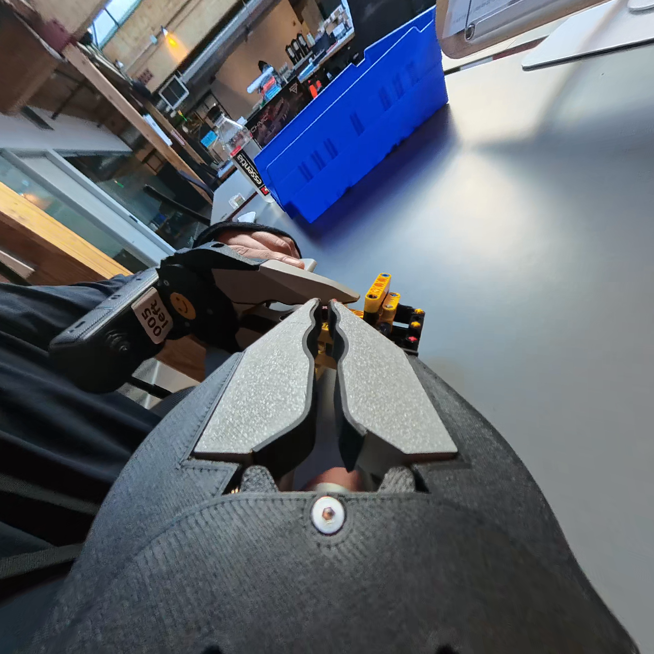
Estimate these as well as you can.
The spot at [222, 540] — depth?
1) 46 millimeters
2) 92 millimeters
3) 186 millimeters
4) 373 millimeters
1
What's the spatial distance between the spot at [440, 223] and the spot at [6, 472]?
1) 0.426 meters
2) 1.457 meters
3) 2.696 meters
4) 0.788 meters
1
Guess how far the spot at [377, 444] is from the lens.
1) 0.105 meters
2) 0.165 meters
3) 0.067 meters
3
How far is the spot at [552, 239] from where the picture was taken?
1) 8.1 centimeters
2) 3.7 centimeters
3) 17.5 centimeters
3
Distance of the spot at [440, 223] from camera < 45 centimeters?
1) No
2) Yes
2
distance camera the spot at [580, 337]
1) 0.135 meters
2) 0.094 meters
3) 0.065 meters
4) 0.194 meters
1
